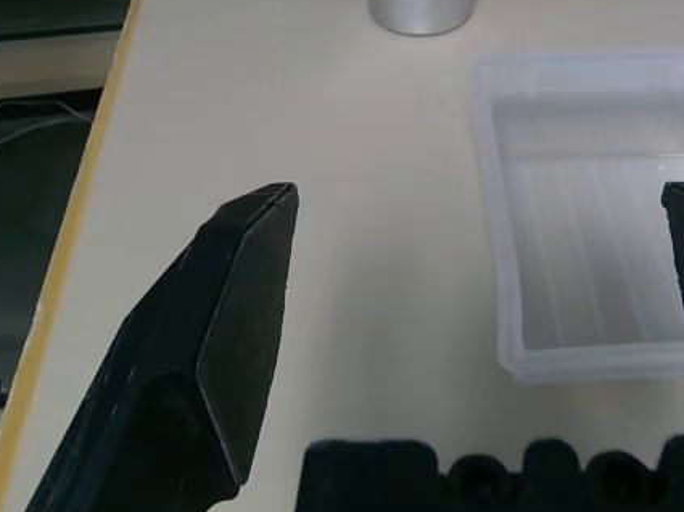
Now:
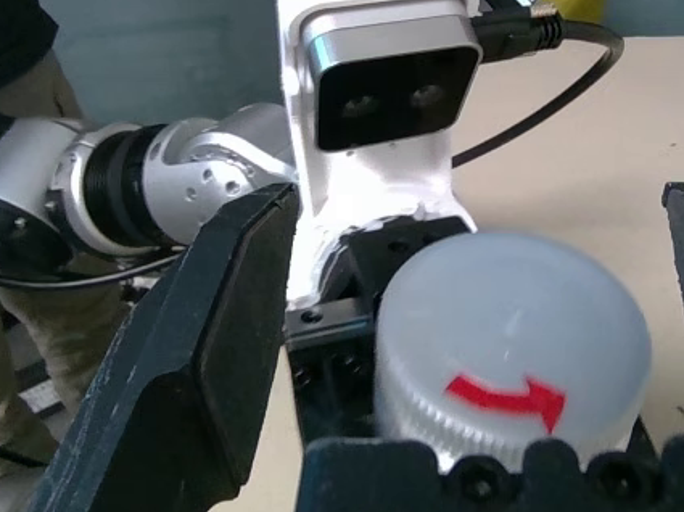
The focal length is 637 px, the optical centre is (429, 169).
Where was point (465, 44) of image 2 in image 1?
out of view
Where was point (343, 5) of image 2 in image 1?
out of view
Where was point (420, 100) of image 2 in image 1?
out of view
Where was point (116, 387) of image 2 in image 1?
on the gripper
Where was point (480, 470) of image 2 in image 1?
on the gripper
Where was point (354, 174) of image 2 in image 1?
out of view
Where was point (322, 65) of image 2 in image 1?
out of view
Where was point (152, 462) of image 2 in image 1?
on the gripper
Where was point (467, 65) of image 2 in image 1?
out of view
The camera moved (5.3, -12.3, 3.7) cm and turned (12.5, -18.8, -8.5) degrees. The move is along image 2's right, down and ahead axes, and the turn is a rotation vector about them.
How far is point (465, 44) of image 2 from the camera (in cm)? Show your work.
Same point in image 1: out of view, so can't triangulate
Depth ≈ 17.0 cm
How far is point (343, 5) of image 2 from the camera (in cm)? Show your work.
Same point in image 1: out of view, so can't triangulate
Depth ≈ 16.6 cm
